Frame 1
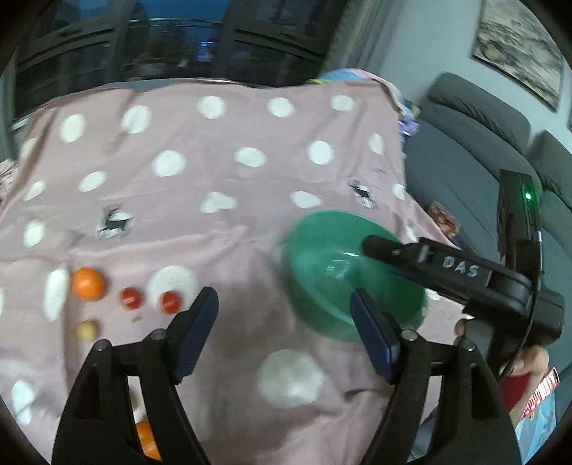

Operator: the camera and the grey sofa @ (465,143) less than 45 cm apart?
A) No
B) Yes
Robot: A)
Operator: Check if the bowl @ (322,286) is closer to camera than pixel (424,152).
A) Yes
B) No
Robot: A)
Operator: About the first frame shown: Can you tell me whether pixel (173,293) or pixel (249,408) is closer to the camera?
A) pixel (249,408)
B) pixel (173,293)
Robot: A)
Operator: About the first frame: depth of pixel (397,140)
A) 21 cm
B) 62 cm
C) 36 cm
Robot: B)
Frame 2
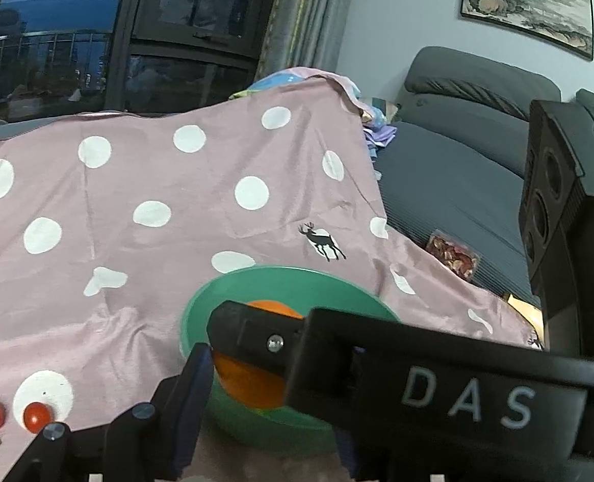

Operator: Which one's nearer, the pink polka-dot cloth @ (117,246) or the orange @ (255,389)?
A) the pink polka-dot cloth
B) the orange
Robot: B)
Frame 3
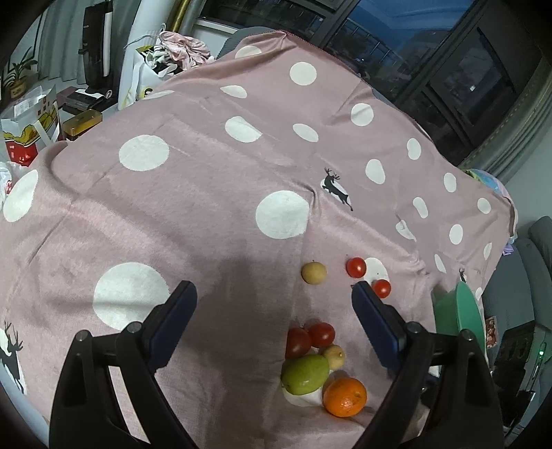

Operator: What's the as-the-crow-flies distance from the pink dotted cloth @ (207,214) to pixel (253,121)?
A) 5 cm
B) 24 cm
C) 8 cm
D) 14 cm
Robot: B)
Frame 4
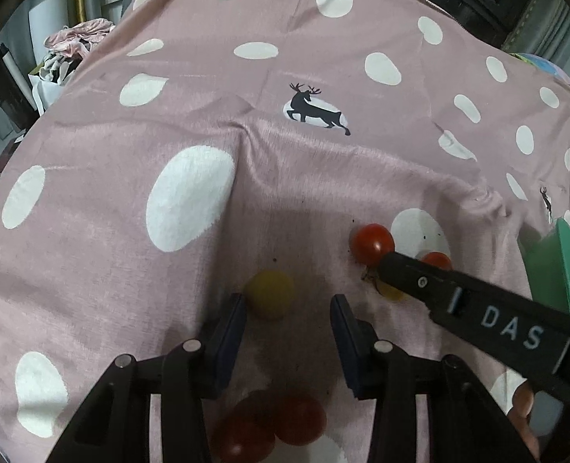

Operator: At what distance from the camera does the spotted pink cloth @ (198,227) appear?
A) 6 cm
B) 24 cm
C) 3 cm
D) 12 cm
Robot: D)
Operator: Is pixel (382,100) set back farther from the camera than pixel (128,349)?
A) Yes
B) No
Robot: A)
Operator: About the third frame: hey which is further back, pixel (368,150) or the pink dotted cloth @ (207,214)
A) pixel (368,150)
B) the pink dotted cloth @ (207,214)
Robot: A)
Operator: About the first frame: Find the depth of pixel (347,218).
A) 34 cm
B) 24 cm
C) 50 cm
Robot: A)
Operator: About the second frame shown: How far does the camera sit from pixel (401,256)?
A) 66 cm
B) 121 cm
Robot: A)
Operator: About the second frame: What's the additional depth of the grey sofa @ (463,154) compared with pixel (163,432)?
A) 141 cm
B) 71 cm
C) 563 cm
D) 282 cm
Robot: B)
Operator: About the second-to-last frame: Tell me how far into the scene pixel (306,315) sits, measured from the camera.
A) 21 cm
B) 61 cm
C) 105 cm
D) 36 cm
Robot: A)
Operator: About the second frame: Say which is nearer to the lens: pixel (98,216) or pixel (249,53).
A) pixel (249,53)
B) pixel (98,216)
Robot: B)
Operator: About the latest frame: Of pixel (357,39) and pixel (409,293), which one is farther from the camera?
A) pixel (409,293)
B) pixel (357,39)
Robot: B)
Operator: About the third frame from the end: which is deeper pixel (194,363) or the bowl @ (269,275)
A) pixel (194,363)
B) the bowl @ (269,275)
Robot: B)
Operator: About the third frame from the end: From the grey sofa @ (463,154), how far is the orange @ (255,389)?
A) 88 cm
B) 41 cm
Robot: A)
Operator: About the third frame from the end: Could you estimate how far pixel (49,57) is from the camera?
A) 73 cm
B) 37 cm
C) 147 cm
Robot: A)
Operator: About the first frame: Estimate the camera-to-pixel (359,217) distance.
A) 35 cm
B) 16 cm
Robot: A)
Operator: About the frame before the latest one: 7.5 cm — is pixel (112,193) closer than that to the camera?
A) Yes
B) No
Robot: B)
